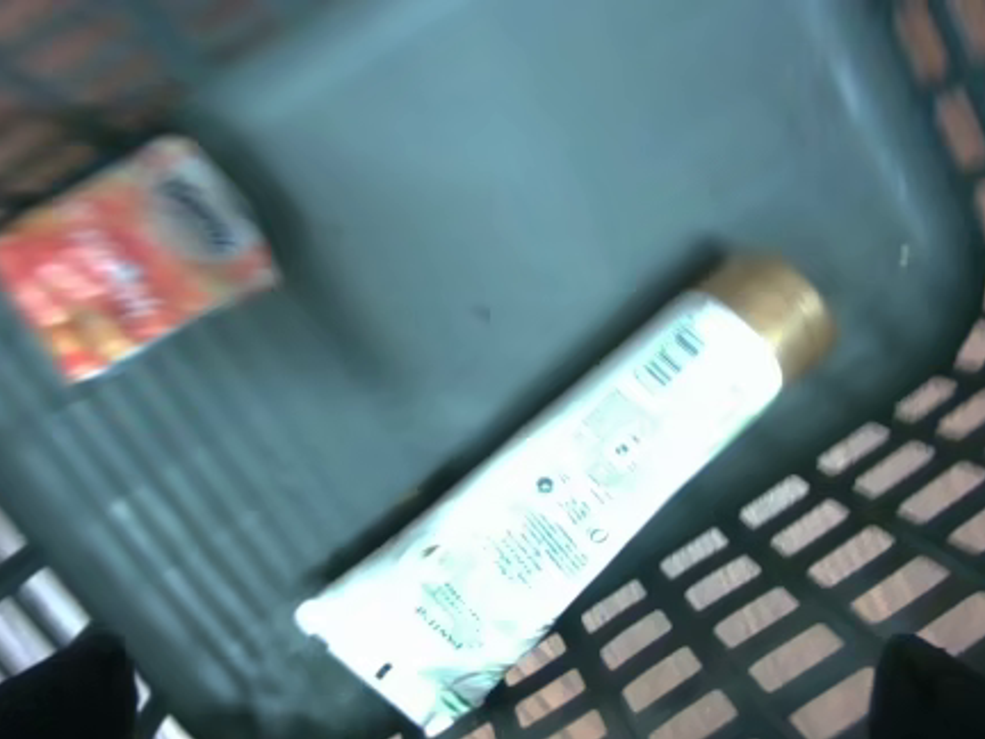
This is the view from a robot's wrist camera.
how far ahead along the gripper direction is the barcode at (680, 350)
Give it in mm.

~162 mm

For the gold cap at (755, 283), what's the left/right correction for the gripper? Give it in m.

Right by 0.091 m

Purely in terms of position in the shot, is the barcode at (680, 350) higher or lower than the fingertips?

Higher

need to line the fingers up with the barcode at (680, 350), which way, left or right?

Right

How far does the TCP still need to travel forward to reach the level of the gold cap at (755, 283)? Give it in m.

~0.179 m

